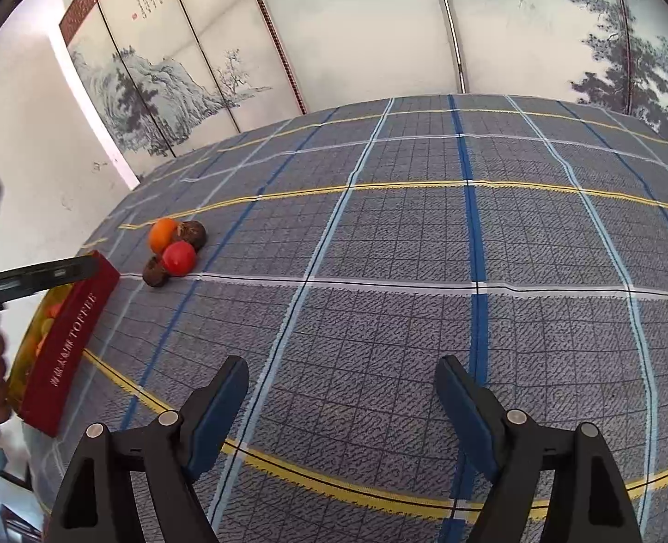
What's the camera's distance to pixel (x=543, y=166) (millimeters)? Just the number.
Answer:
196
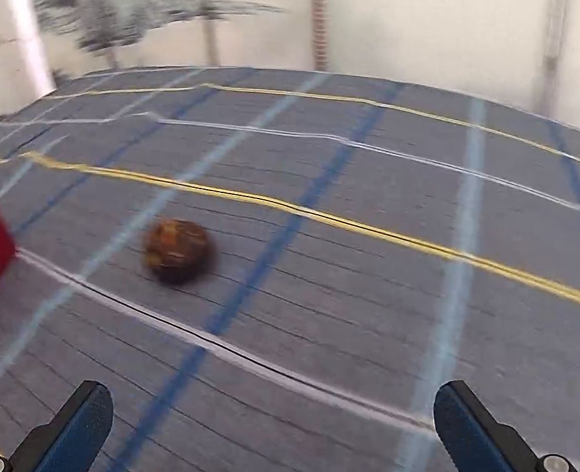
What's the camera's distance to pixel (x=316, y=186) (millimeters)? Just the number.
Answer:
269
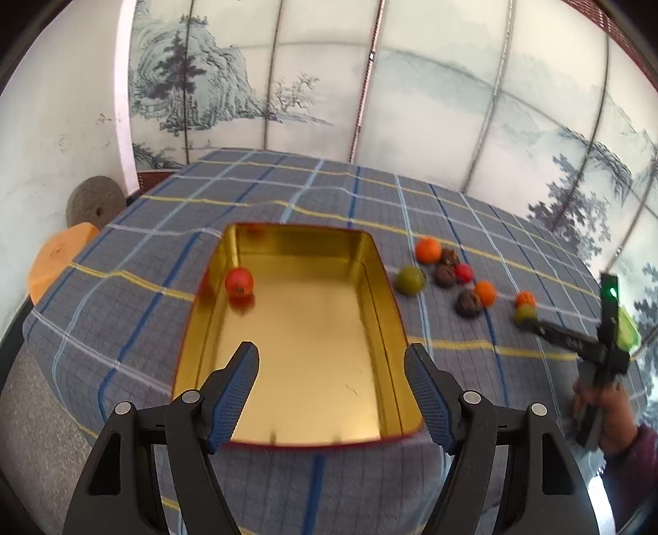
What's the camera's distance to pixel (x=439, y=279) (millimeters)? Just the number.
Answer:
318
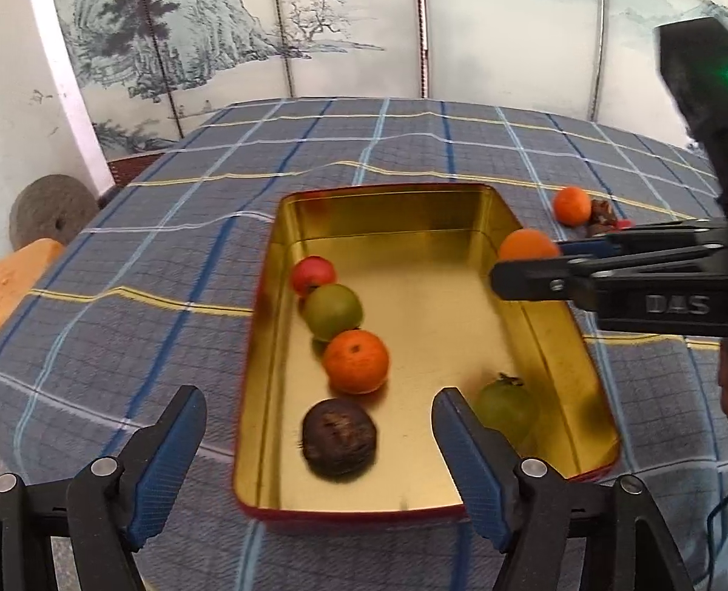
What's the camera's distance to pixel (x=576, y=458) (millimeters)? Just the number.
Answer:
170
